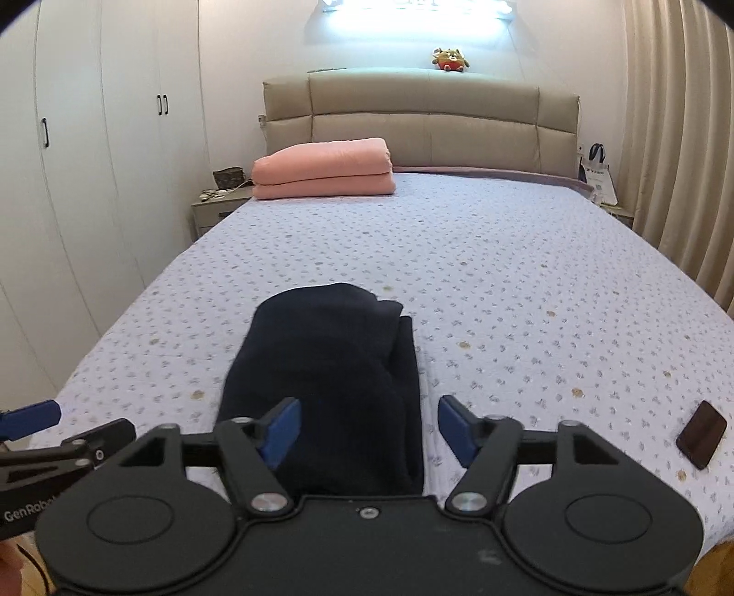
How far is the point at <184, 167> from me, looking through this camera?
~168.3 cm

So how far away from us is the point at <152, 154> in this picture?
~136.2 cm

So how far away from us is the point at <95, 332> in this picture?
~110.5 cm

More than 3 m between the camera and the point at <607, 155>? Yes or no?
No

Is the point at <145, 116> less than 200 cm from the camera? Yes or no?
Yes

